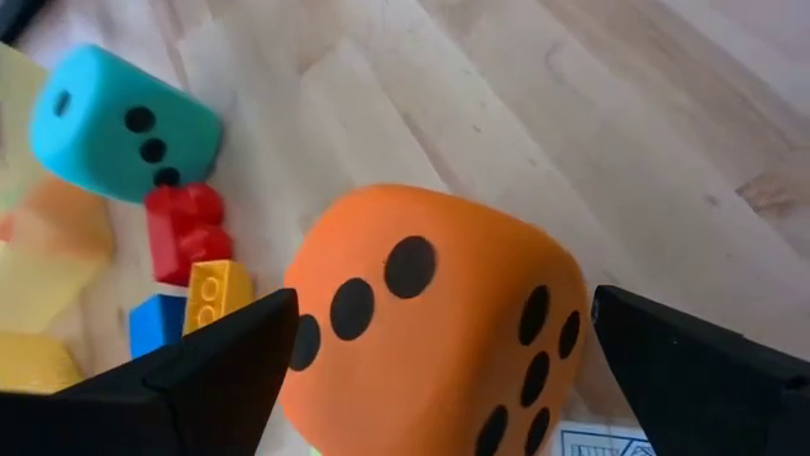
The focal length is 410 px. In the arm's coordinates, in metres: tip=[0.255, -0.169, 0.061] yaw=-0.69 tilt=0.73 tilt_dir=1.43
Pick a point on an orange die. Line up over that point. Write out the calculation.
Orange die: at (437, 318)
Spot straight below the gripper: (446, 303)
Gap right in the image ≈ 0.003 m
Gap up in the image ≈ -0.005 m
Image right, in the arm's axes = (cos(yaw), sin(yaw)) = (cos(-0.69), sin(-0.69)) = (0.771, -0.637)
Image up, in the arm's axes = (-sin(yaw), cos(yaw)) = (0.637, 0.771)
Move = gap right × image right + gap up × image up = 0.003 × (0.771, -0.637) + (-0.005) × (0.637, 0.771) = (-0.001, -0.006) m
Target = tip + move = (0.255, -0.169) + (-0.001, -0.006) = (0.254, -0.175) m
Length of the move = √((-0.001)² + (-0.006)²) = 0.006 m
Already lined up (within 0.02 m)? 0.006 < 0.02, so yes
